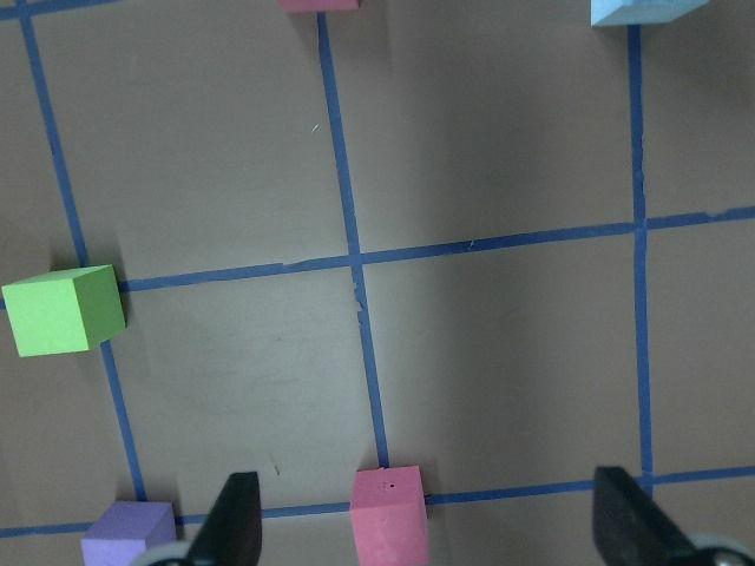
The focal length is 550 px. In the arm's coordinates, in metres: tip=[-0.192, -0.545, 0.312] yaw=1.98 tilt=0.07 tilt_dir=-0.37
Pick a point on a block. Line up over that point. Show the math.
Block: at (61, 311)
Where the gripper would land: (414, 292)
Offset right in the picture ≈ -0.279 m
Offset up in the picture ≈ -0.002 m
Picture right, in the arm's axes = (cos(yaw), sin(yaw)) = (cos(1.98), sin(1.98)) = (-0.398, 0.917)
Picture up, in the arm's axes = (-sin(yaw), cos(yaw)) = (-0.917, -0.398)
Move = offset right × picture right + offset up × picture up = -0.279 × (-0.398, 0.917) + (-0.002) × (-0.917, -0.398) = (0.113, -0.255) m
Goal = tip + move = (-0.192, -0.545) + (0.113, -0.255) = (-0.079, -0.800) m
Distance to move = √(0.113² + (-0.255)²) = 0.279 m
Lined up before the move (within 0.02 m)? 0.279 ≥ 0.02, so no
